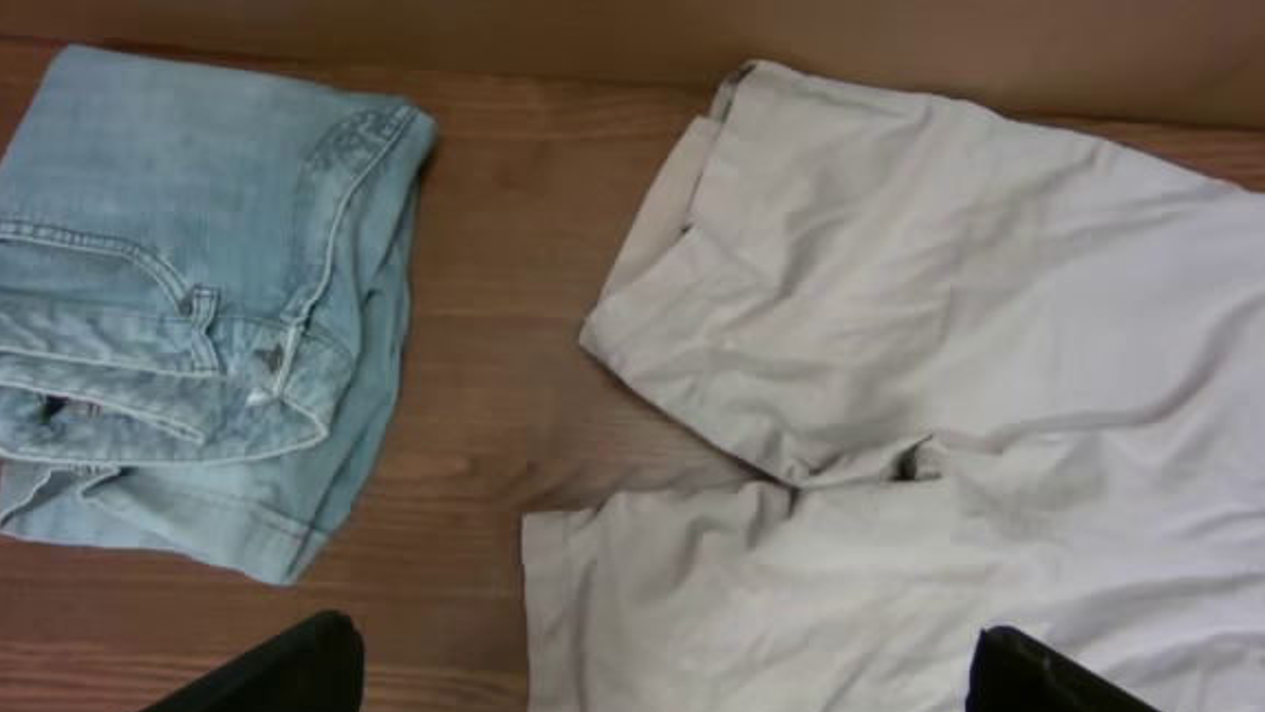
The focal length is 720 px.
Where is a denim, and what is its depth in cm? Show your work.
Location: (186, 285)
Edges: (141, 548), (226, 68)
Apparent size = sqrt((226 - 141)**2 + (548 - 68)**2) = 487 px
Physical size ~ 27.8 cm
Distance = focal length * physical size / apparent size = 720 * 27.8 / 487 = 41.1 cm
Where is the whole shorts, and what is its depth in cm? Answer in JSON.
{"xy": [1017, 338], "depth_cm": 46.3}
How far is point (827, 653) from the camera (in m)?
0.424
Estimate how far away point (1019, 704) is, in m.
0.082
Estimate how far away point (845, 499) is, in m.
0.440
